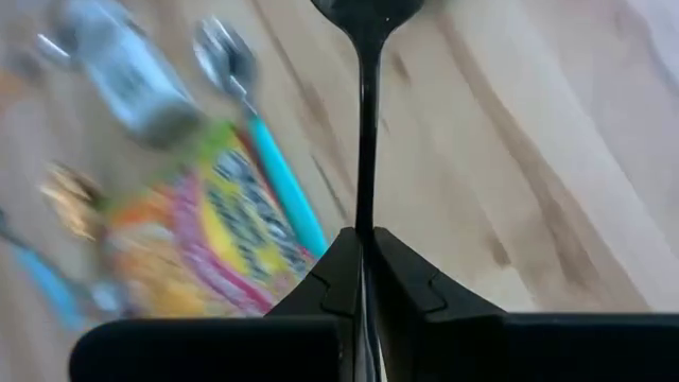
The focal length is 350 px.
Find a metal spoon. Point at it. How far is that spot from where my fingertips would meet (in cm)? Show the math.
Where the fingertips would meet: at (371, 247), depth ~ 10.9 cm
Metal spoon: at (225, 56), depth ~ 24.6 cm
Ahead = object depth - fingertip depth = 24.6 - 10.9 = 13.7 cm
Right of the fingertips ~ -9.0 cm
Down from the fingertips ~ -11.2 cm
Straight-line distance = sqrt(ahead**2 + right**2 + down**2) = sqrt(13.7**2 + (-9.0)**2 + (-11.2)**2) = 19.9 cm
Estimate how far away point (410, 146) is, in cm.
24.0
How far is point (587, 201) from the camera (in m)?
0.220
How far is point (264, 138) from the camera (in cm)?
24.5
